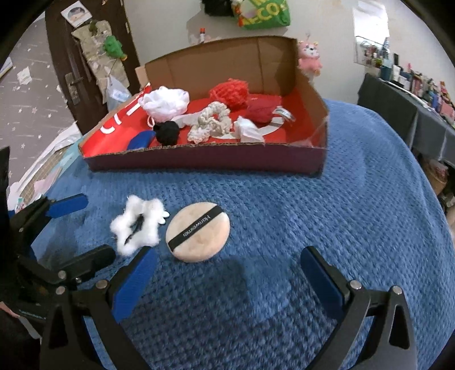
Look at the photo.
In terms of distance to the camera, which is greater: the dark red knit toy seen at <231, 93> or the blue cloth seen at <244, 308>?
=> dark red knit toy
In terms of distance to the camera, which is greater: the round beige powder puff seen at <199, 239> or the box seen at <264, 62>?
=> box
How wide does the round beige powder puff seen at <199, 239> measure, in m? Round it.
=> 0.05
dist the blue cloth seen at <244, 308> to the round beige powder puff seen at <199, 239>, in m? Round it.
=> 0.06
